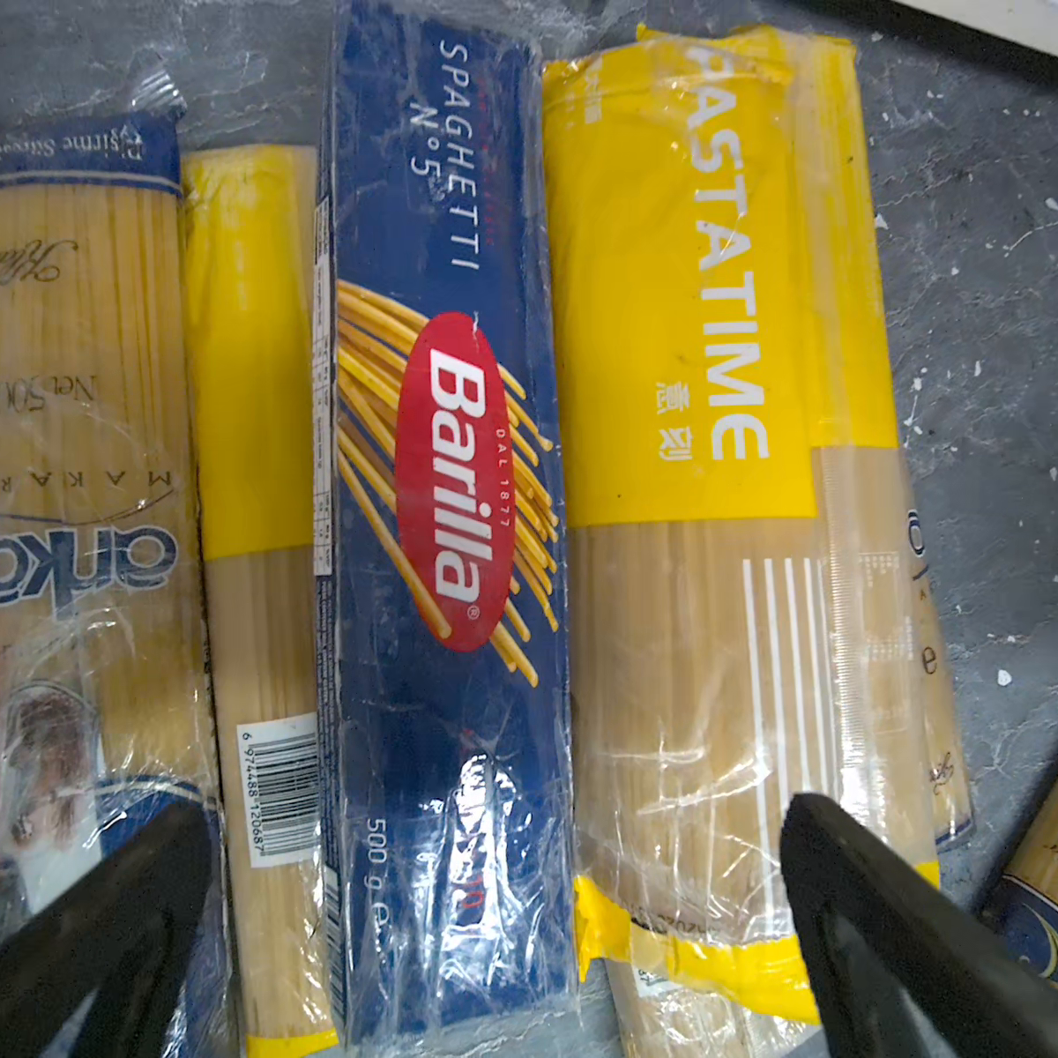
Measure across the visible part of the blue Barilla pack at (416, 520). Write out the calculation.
Physical size ~ 6.9 cm
Opposite edges: (315, 523), (562, 516)
Size in the image = sqrt((562 - 315)**2 + (523 - 516)**2) = 247 px
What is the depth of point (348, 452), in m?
0.154
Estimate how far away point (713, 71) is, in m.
0.186
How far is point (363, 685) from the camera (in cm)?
14.7
